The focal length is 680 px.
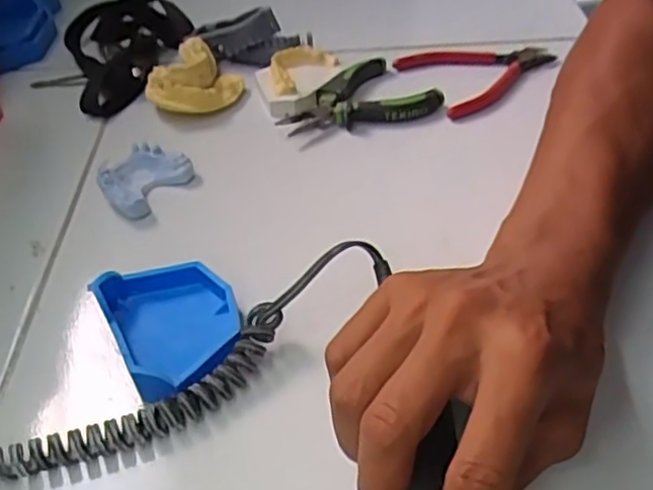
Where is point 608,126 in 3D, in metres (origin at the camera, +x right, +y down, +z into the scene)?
(0.151, -0.064, 0.362)

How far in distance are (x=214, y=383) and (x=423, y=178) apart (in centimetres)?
24.7

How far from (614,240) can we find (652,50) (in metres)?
0.12

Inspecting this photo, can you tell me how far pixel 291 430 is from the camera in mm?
311

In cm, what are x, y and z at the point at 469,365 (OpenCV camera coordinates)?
(5.4, 4.6, 25.5)

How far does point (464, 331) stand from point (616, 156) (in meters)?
0.16

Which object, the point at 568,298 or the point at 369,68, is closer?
the point at 568,298

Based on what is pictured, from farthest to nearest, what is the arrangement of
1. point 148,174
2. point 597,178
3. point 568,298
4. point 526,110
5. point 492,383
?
point 526,110 > point 148,174 > point 597,178 > point 568,298 > point 492,383

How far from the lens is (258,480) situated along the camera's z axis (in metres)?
0.29

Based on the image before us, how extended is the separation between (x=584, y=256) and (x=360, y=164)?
0.20 metres

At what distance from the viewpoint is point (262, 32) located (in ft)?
1.72

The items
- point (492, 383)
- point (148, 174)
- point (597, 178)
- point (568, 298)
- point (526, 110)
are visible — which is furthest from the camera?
point (526, 110)

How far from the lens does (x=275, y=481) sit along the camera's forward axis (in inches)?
11.60

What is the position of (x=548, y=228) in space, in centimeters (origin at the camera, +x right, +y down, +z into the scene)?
(10.9, -0.8, 33.2)

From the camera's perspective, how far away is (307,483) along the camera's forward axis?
0.963 feet

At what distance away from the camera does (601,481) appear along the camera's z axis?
0.29 meters

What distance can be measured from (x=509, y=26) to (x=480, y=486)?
1.68 meters

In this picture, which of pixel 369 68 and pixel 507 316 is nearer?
pixel 507 316

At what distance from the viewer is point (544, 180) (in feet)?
1.19

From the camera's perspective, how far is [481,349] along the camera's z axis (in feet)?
0.83

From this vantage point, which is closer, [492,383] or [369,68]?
[492,383]

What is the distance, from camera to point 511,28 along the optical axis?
5.726 ft

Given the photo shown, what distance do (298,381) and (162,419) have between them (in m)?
0.07
